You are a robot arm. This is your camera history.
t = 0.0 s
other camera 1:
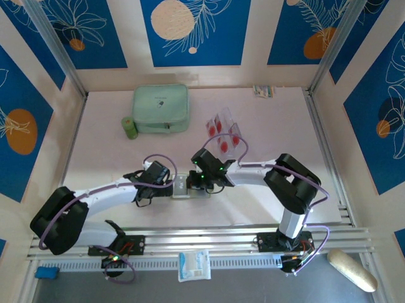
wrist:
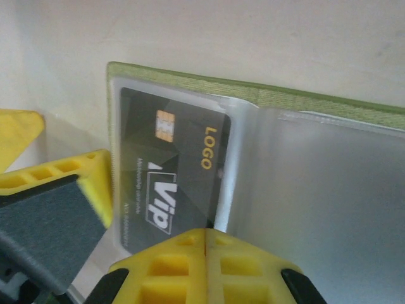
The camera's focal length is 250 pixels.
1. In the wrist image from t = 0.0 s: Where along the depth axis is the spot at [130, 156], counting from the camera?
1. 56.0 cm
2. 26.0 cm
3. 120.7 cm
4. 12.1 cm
4.
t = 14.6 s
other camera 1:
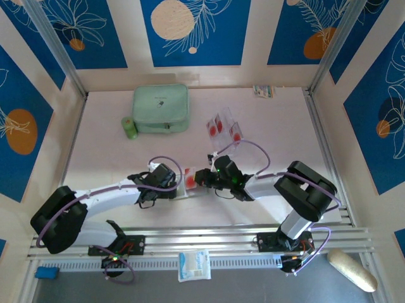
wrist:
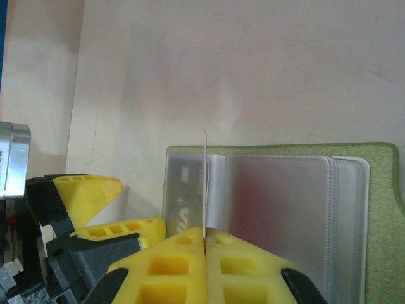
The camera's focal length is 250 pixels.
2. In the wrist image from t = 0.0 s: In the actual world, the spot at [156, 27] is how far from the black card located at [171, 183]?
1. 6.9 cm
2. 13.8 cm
1.
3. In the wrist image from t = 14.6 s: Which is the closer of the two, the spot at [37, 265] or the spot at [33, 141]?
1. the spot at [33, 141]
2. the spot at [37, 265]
2.
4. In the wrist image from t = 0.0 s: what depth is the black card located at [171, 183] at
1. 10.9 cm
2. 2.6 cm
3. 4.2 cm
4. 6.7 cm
1.
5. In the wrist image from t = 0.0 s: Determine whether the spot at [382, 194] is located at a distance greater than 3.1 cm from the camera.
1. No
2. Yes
2.
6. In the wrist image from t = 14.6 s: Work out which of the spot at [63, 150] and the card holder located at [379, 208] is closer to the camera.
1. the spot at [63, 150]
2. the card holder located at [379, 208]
2.
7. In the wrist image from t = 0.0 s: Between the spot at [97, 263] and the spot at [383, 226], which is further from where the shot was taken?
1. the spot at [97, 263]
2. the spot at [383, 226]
1.
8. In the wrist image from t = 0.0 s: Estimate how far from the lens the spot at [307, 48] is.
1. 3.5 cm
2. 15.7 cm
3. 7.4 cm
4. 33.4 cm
3.
